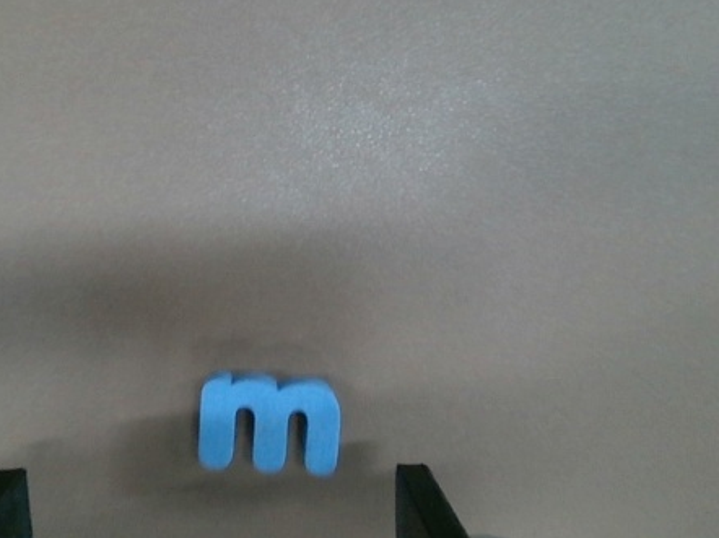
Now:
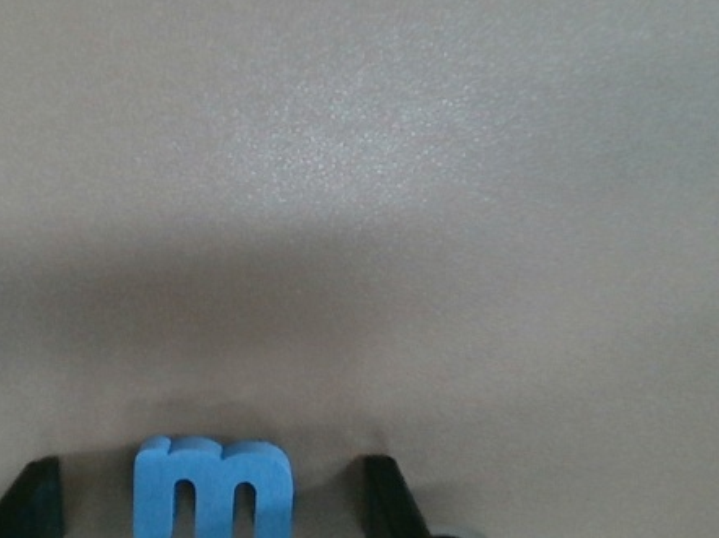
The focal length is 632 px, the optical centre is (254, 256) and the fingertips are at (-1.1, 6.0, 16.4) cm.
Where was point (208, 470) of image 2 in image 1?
[266, 400]
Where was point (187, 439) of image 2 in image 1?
[248, 373]
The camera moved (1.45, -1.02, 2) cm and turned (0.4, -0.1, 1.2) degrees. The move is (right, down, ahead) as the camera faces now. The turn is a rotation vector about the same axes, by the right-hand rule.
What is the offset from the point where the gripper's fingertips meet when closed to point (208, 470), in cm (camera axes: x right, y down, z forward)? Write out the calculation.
In image 1: (266, 400)
Lens distortion: small
With the camera's turn undone = (266, 400) rotated by (-0.4, 0.1, -1.2) degrees = (270, 404)
Parallax in y = 404 − 470 = -66 px
Pixels from centre = 404 − 256 = 148 px
Depth = (focal length × move down − pixels from centre × move ahead) ÷ parallax = (632 × (-1.02) − 148 × 2) ÷ (-66) = (-644.64 − 296) ÷ (-66) = -940.64 ÷ (-66) = 14.3 cm
Right of the camera = (x − centre x) × depth ÷ focal length = (208 − 254) × 14.3 ÷ 632 = -1.0 cm
Down from the camera = (y − centre y) × depth ÷ focal length = (470 − 256) × 14.3 ÷ 632 = 4.8 cm
From the fingertips = (right, down, depth) − fingertips = (-1.0, 4.8, 14.3) − (-1.1, 6.0, 16.4) = (0.1, -1.2, -2.1) cm
Between the fingers? maybe
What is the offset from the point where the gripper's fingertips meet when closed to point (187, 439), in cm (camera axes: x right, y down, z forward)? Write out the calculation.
In image 1: (248, 373)
Lens distortion: small
With the camera's turn undone = (248, 373) rotated by (-0.4, 0.1, -1.2) degrees = (252, 378)
Parallax in x = 252 − 187 = 65 px
Pixels from centre = 252 − 254 = -2 px
Depth = (focal length × move right − pixels from centre × move ahead) ÷ parallax = (632 × 1.45 − (-2) × 2) ÷ 65 = (916.4 − (-4)) ÷ 65 = 920.4 ÷ 65 = 14.2 cm
Right of the camera = (x − centre x) × depth ÷ focal length = (187 − 254) × 14.2 ÷ 632 = -1.5 cm
Down from the camera = (y − centre y) × depth ÷ focal length = (439 − 256) × 14.2 ÷ 632 = 4.1 cm
From the fingertips = (right, down, depth) − fingertips = (-1.5, 4.1, 14.2) − (-1.1, 6.0, 16.4) = (-0.4, -1.9, -2.2) cm
Between the fingers? no
